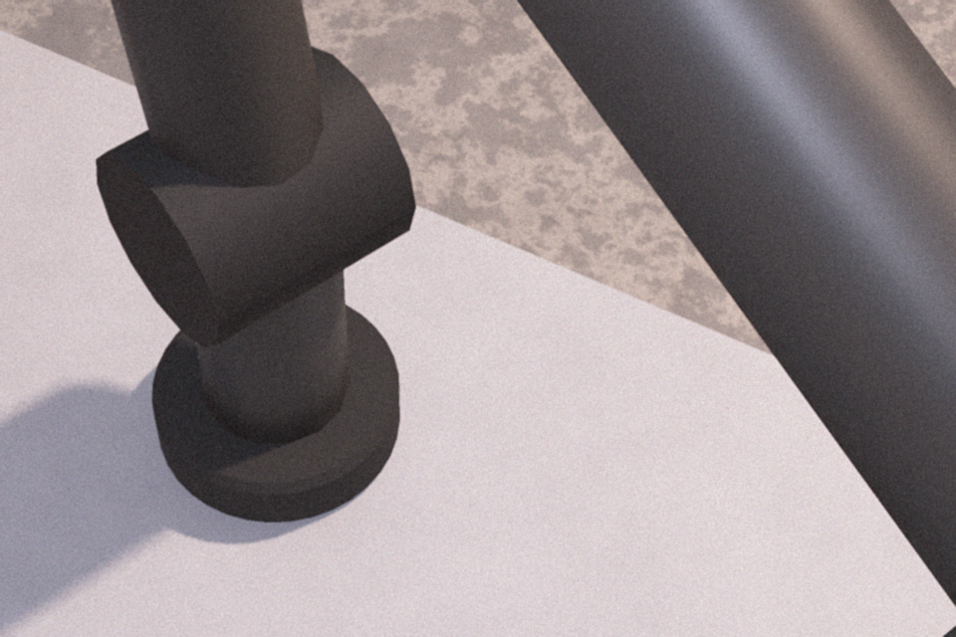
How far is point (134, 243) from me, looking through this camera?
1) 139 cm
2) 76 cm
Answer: 2
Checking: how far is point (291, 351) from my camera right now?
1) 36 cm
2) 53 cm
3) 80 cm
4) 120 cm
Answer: 3
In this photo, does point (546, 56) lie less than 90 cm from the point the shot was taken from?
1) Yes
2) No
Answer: 2
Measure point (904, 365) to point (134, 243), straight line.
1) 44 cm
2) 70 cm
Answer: 1
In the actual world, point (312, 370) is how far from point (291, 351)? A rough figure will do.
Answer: 2 cm
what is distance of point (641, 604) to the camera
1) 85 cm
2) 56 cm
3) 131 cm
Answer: 1
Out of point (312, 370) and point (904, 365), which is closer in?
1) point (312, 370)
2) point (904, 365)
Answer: 2
